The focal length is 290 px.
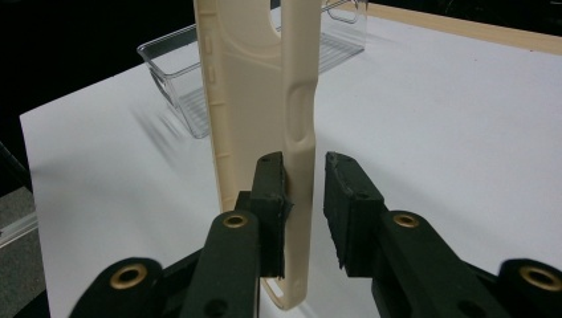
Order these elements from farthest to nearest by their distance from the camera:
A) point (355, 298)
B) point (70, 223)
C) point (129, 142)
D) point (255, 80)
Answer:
point (129, 142) → point (70, 223) → point (355, 298) → point (255, 80)

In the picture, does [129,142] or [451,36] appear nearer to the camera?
[129,142]

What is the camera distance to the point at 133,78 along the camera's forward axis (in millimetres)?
413

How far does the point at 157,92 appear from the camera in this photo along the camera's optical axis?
37.4 cm

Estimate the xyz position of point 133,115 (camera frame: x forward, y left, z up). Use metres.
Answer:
(0.342, 0.175, 0.052)

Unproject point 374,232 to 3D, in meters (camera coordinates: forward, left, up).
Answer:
(0.074, -0.024, -0.019)

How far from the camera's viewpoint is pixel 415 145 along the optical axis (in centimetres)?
24.4

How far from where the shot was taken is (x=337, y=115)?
0.943 feet

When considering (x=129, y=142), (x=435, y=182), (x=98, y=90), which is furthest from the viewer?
(x=98, y=90)

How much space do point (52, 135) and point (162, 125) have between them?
5.41 inches

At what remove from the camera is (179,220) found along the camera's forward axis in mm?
224

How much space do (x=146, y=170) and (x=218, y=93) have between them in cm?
16.9

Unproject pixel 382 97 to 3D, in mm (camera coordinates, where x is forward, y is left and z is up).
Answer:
(298, -106, 64)

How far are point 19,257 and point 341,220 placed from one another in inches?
64.78

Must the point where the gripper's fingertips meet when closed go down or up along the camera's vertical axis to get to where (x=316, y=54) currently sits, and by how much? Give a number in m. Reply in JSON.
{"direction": "up", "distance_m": 0.035}

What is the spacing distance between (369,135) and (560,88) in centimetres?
18.5

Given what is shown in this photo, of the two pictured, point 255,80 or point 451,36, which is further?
point 451,36

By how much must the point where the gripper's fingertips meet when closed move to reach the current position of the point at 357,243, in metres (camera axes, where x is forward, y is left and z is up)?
(-0.037, -0.011, -0.014)

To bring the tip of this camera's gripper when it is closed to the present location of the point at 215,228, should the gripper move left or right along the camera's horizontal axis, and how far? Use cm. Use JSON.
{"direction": "left", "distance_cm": 2.4}

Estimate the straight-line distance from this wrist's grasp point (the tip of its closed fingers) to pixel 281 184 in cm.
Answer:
3.5

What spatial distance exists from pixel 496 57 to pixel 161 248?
38.9cm

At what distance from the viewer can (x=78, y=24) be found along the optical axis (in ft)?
1.88

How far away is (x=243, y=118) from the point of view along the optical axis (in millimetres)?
127

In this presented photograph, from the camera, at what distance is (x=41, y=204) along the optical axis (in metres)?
0.26

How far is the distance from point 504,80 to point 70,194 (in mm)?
433

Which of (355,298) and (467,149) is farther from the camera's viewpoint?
(467,149)

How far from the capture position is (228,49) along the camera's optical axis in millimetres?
117
